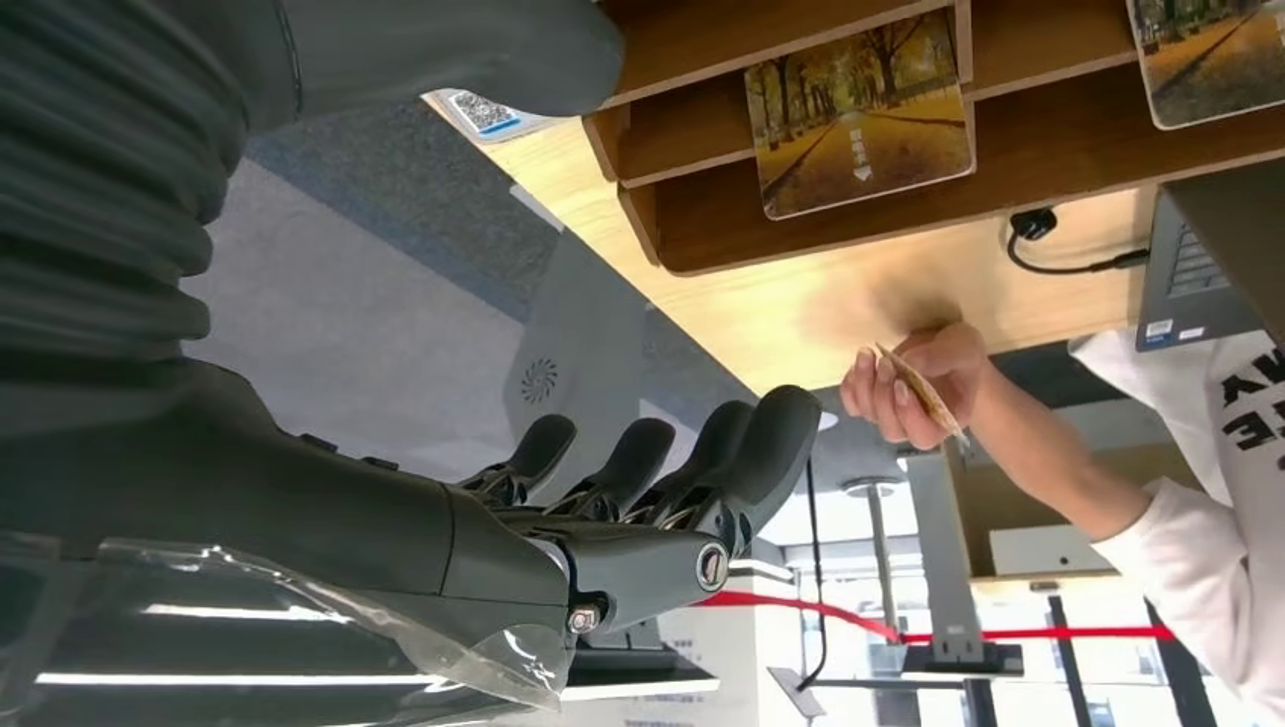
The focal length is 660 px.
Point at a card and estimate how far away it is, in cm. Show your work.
Position in the image: (858, 120)
Edges: (755, 139), (959, 91)
Size in the image = sqrt((959 - 755)^2 + (139 - 91)^2) = 210 px
Real size ≈ 5.3 cm
Depth = focal length * real size / size in the image = 660 * 5.3 / 210 = 16.7 cm
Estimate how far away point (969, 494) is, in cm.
239.4
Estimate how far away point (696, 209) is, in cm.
21.8
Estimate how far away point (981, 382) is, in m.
0.54
